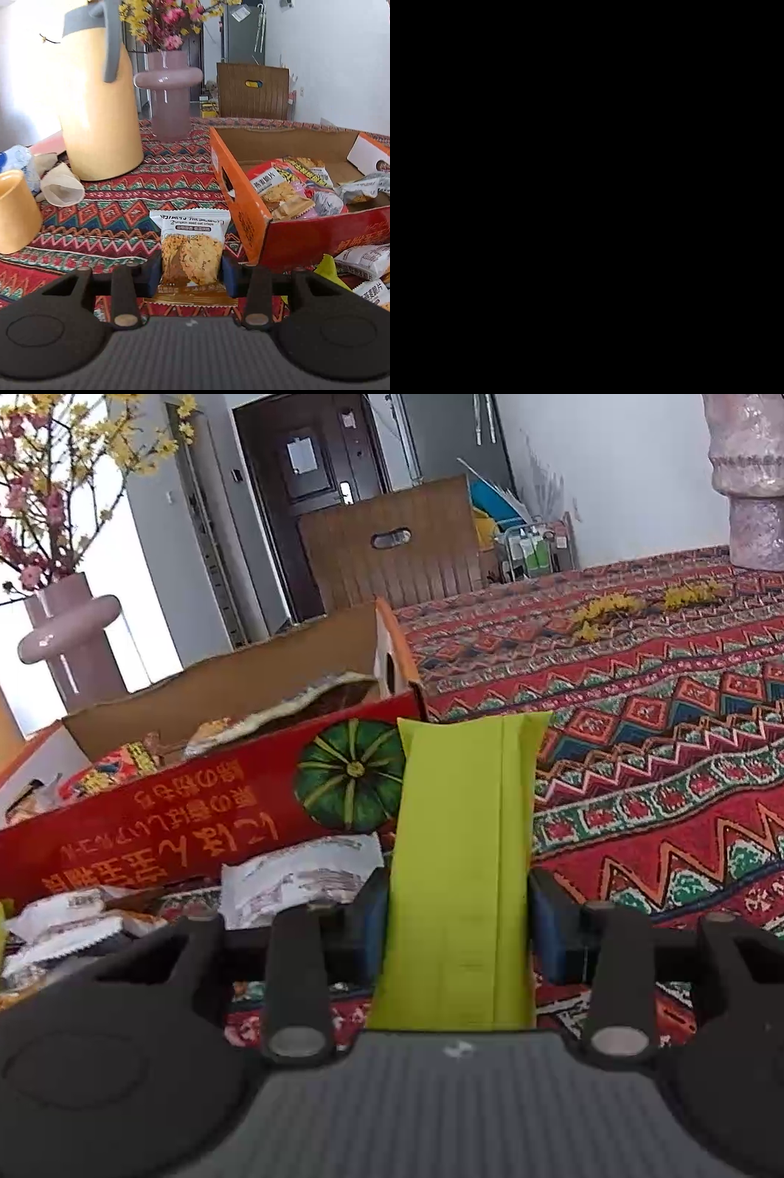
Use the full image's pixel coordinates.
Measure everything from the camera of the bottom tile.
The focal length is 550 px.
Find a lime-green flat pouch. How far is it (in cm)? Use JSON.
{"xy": [464, 854], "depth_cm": 12.3}
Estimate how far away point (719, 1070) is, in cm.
4.7
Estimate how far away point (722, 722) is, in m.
0.285
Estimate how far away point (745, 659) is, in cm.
35.3
